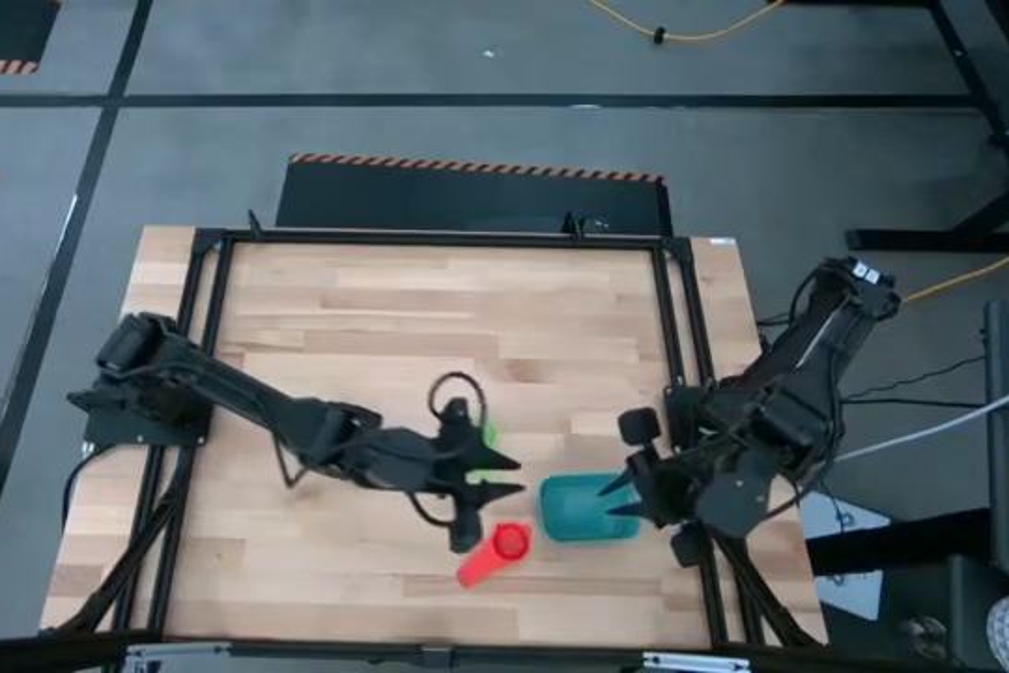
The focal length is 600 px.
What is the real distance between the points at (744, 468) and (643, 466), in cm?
13.7
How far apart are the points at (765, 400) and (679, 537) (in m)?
0.188
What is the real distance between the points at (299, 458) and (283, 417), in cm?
4.9
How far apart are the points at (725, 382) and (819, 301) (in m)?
0.194
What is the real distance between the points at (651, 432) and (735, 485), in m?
0.154
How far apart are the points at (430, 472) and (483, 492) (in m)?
0.066
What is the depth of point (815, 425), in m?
0.609
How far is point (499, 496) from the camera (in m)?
0.718
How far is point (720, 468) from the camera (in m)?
0.620
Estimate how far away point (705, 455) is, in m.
0.681
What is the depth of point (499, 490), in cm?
70.5
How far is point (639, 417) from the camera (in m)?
0.732
